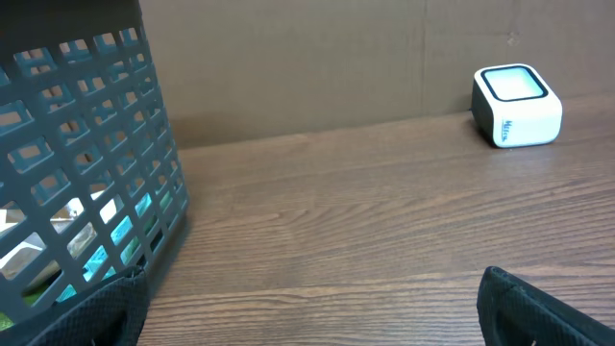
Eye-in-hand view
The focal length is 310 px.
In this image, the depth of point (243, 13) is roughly 55.3 centimeters.
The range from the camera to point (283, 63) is 59.0 centimeters.
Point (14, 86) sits 19.0 centimeters from the camera.
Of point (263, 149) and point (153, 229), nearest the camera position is point (153, 229).
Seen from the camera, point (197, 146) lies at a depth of 67.8 centimeters.
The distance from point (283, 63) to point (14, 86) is 44.9 centimeters.
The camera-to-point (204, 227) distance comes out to 42.2 centimeters.
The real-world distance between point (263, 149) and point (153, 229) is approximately 30.3 centimeters.
